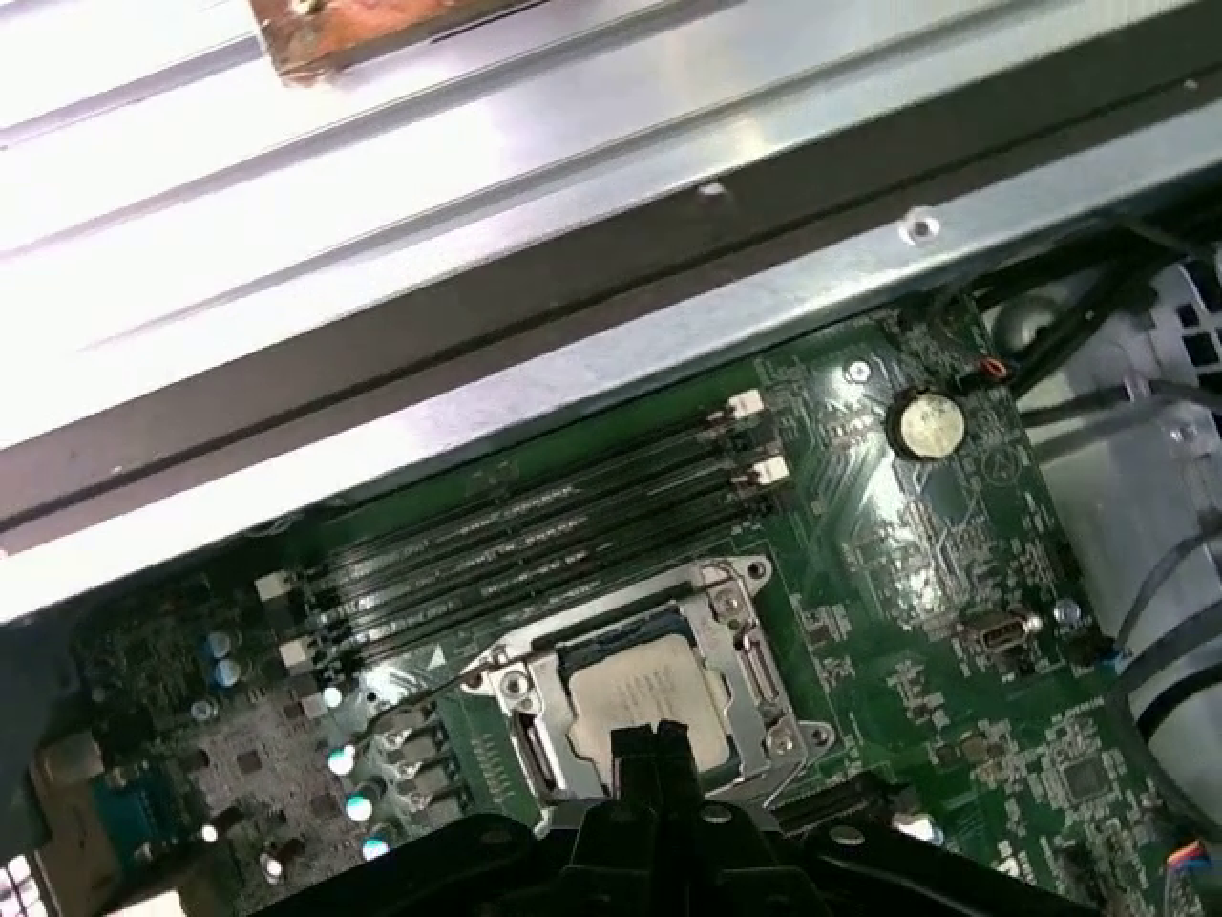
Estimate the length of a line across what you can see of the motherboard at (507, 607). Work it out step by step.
Real size ≈ 30.9 cm
Edges: (104, 607), (1089, 609)
Apparent size = √((1089 - 104)² + (609 - 607)²) = 985 px
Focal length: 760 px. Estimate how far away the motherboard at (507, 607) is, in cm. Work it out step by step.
Distance from the camera = focal length × real size / apparent size = 760 × 30.9 / 985 = 23.8 cm
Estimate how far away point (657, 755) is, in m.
0.143
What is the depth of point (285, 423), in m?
0.086
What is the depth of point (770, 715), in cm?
23.3
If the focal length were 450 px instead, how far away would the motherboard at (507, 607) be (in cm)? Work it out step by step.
Distance from the camera = focal length × real size / apparent size = 450 × 30.9 / 985 = 14.1 cm
